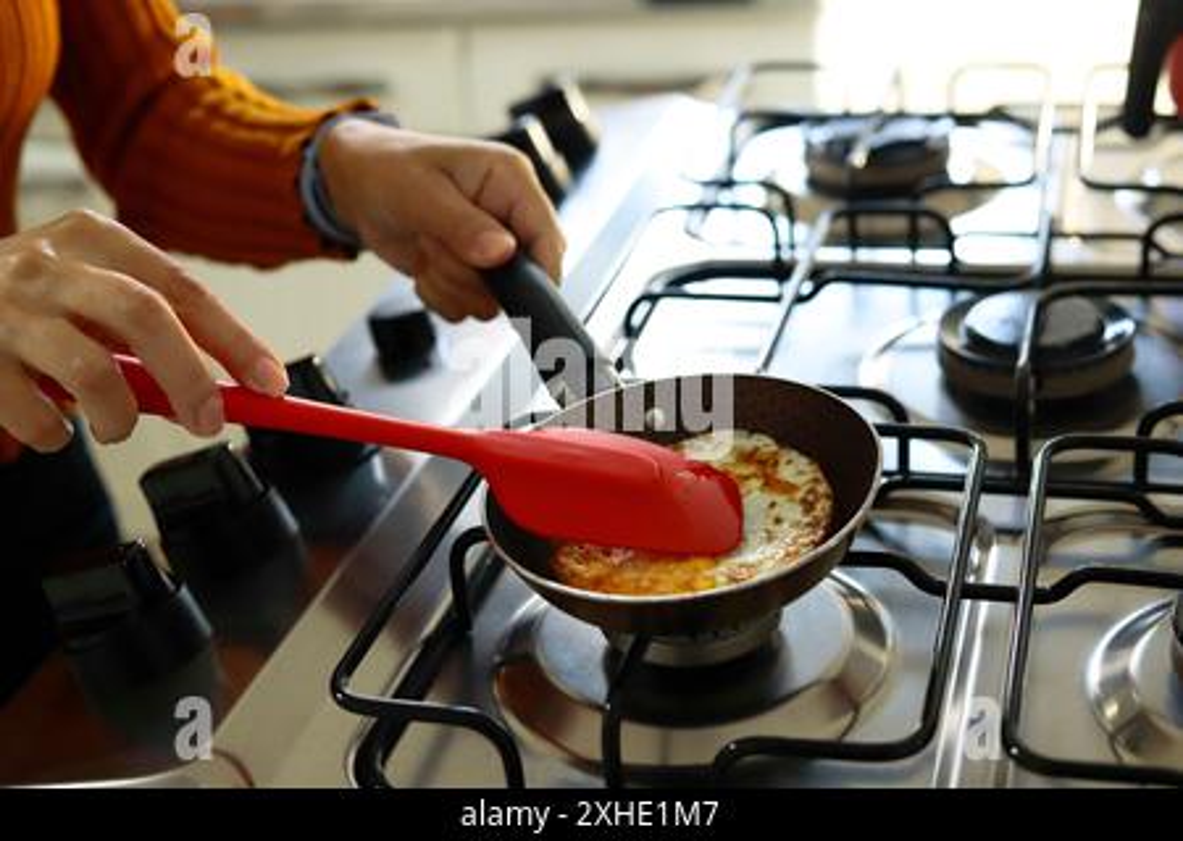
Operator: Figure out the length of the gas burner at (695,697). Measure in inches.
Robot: 5.4 in
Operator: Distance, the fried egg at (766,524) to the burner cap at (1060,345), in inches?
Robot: 6.6 in
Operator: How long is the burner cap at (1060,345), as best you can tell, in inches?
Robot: 3.0 in
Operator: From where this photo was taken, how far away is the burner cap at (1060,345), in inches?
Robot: 35.7 in
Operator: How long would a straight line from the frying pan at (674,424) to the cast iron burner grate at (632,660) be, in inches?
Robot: 5.1 in
